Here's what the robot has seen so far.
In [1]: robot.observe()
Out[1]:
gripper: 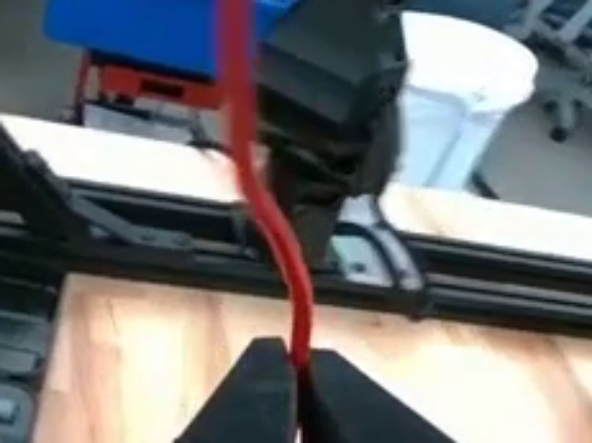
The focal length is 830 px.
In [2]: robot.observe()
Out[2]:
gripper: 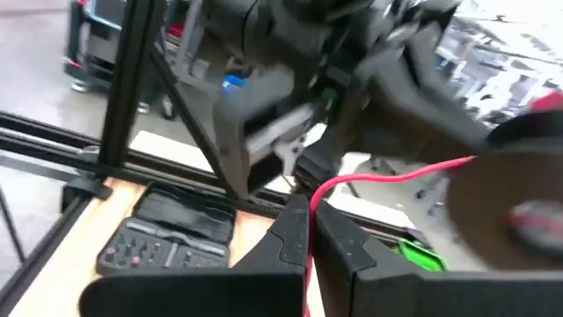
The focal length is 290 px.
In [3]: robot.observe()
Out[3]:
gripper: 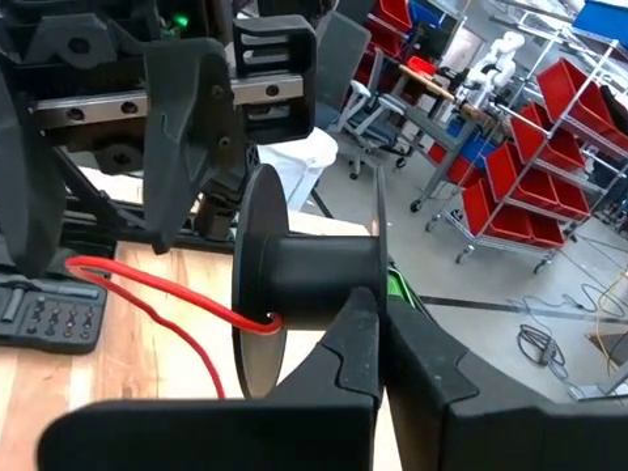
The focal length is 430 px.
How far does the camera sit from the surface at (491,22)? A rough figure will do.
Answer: Roughly 498 centimeters from the viewpoint.
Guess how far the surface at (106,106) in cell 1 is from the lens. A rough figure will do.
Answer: About 197 centimeters from the camera.
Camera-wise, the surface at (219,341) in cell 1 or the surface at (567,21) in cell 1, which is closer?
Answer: The surface at (219,341) in cell 1 is closer.
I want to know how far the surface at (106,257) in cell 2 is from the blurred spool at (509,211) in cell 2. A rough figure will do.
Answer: Around 39 centimeters, point to point.
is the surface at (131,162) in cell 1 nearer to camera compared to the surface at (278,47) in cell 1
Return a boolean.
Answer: False
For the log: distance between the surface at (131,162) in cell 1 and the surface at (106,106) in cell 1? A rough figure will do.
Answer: About 145 centimeters, straight-line.
